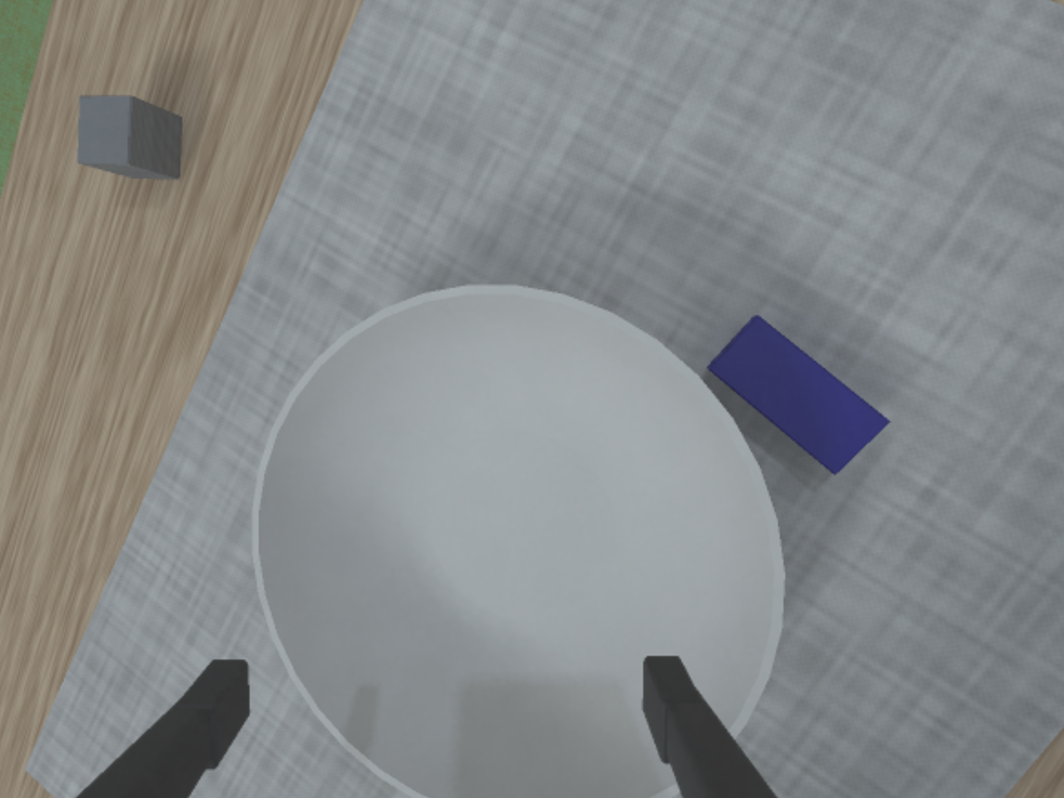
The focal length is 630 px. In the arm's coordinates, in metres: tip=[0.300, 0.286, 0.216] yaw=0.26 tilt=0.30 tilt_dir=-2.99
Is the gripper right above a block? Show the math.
Block: at (797, 394)
Where the gripper would land: (569, 509)
Offset right in the image ≈ 0.078 m
Offset up in the image ≈ 0.050 m
Image right, in the arm's axes = (cos(yaw), sin(yaw)) = (cos(0.26), sin(0.26)) = (0.966, 0.257)
Image up, in the arm's axes = (-sin(yaw), cos(yaw)) = (-0.257, 0.966)
Move = offset right × image right + offset up × image up = 0.078 × (0.966, 0.257) + 0.050 × (-0.257, 0.966) = (0.062, 0.068) m
New position = tip + move = (0.300, 0.286) + (0.062, 0.068) = (0.362, 0.354) m
Length of the move = √(0.062² + 0.068²) = 0.092 m
Lined up (within 0.02 m)? 0.092 ≥ 0.02, so no
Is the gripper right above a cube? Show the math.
Cube: at (130, 137)
Where the gripper would land: (569, 509)
Offset right in the image ≈ -0.185 m
Offset up in the image ≈ 0.151 m
Image right, in the arm's axes = (cos(yaw), sin(yaw)) = (cos(0.26), sin(0.26)) = (0.966, 0.257)
Image up, in the arm's axes = (-sin(yaw), cos(yaw)) = (-0.257, 0.966)
Move = offset right × image right + offset up × image up = -0.185 × (0.966, 0.257) + 0.151 × (-0.257, 0.966) = (-0.218, 0.098) m
New position = tip + move = (0.300, 0.286) + (-0.218, 0.098) = (0.082, 0.384) m
Length of the move = √((-0.218)² + 0.098²) = 0.239 m
Lined up (within 0.02 m)? 0.239 ≥ 0.02, so no
